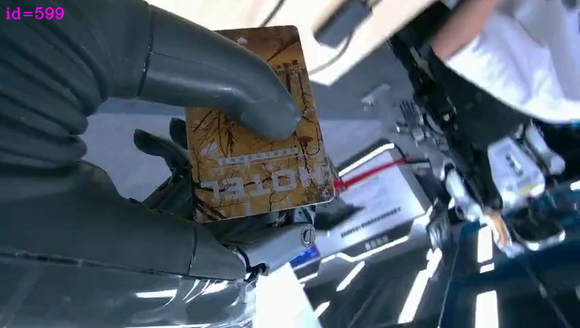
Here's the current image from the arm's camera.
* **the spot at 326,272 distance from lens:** 4.85 m
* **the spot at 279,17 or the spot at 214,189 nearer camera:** the spot at 214,189
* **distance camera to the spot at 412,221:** 4.93 m
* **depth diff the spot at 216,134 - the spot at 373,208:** -4.93 m
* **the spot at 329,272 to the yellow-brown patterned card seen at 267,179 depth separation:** 4.73 m
